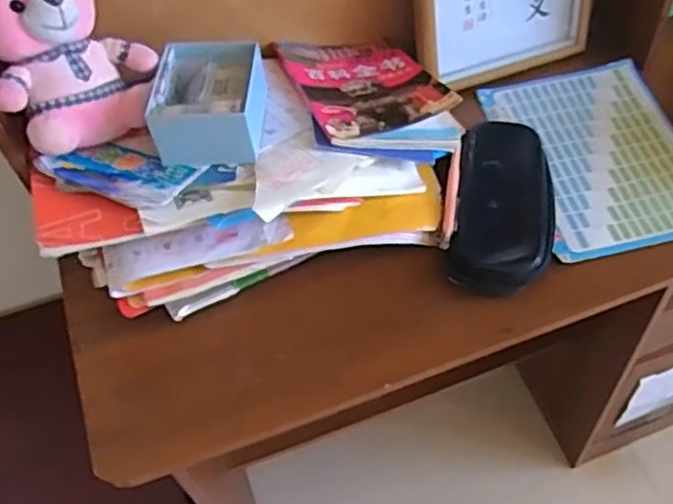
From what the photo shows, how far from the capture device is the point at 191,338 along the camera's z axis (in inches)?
27.04

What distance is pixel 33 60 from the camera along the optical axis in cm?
68.2

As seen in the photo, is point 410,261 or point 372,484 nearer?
point 410,261

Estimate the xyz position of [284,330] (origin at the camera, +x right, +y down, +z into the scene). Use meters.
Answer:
(-0.045, 0.076, 0.670)

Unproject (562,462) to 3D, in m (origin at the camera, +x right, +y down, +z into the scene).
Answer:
(0.440, 0.409, 1.277)

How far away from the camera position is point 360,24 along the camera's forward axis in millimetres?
872

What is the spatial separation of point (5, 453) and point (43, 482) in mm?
79

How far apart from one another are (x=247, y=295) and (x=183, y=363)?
0.090m

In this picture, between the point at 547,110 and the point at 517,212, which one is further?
the point at 547,110

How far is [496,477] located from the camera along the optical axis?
1.256m

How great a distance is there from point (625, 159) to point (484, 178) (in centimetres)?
18.4

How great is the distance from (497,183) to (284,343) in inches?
11.21

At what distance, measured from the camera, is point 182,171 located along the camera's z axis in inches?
27.95

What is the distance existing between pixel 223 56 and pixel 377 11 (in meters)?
0.231

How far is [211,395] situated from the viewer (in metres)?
0.658

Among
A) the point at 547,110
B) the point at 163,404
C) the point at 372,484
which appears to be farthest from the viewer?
the point at 372,484

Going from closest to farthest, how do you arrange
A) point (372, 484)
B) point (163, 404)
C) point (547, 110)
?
point (163, 404)
point (547, 110)
point (372, 484)

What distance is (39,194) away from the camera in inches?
27.23

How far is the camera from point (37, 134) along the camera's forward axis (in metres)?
0.674

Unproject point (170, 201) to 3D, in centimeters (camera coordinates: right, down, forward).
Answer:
(-14.7, -4.4, 67.1)

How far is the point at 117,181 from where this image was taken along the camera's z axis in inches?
27.06

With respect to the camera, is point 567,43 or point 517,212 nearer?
point 517,212

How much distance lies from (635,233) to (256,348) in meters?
0.414
